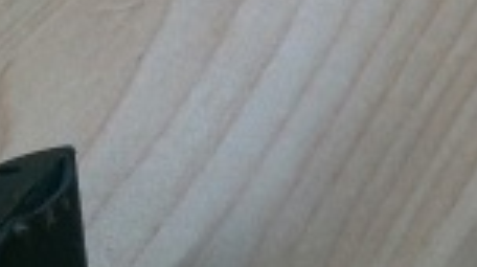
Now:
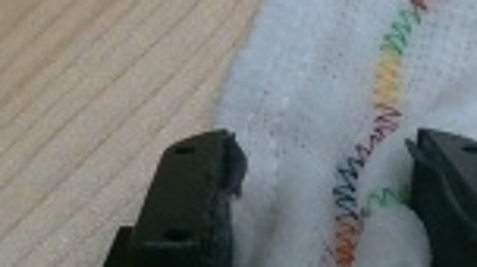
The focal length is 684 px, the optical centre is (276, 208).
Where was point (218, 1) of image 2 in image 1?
out of view
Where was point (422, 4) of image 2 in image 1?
out of view
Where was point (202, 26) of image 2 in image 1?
out of view
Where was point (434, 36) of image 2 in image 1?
out of view
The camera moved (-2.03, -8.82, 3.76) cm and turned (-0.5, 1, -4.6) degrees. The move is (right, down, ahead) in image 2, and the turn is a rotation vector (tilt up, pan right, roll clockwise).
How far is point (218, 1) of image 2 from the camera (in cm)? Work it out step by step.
In image 1: out of view, so can't triangulate
Depth by eye: about 13.1 cm
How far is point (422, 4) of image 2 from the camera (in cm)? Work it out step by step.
In image 1: out of view, so can't triangulate
Depth by eye: about 12.0 cm
